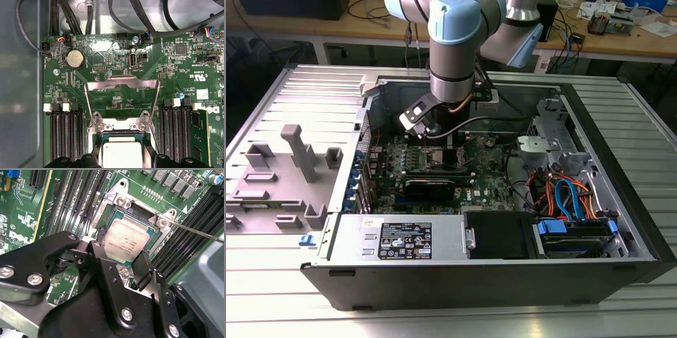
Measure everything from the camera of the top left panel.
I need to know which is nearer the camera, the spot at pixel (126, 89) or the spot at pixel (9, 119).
spot at pixel (9, 119)
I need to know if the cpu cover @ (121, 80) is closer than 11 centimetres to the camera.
No.
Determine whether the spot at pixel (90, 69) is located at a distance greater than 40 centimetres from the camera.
No.
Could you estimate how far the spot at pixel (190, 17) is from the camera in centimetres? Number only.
17.6
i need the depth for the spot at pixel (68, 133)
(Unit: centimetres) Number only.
15.7
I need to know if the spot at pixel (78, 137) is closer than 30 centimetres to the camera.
Yes.
